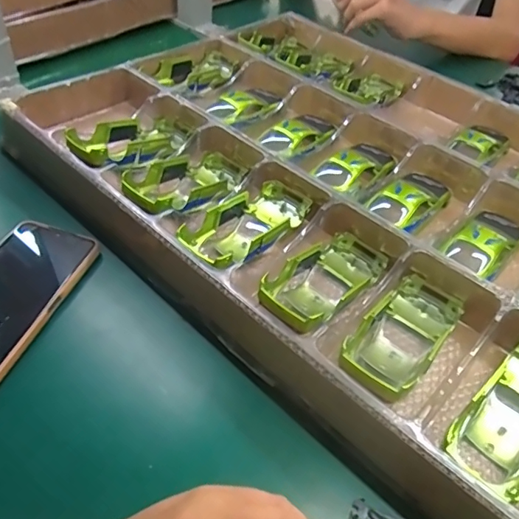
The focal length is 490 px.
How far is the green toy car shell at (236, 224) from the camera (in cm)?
43.8
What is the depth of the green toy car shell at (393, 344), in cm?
36.9
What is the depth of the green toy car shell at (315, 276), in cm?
40.4
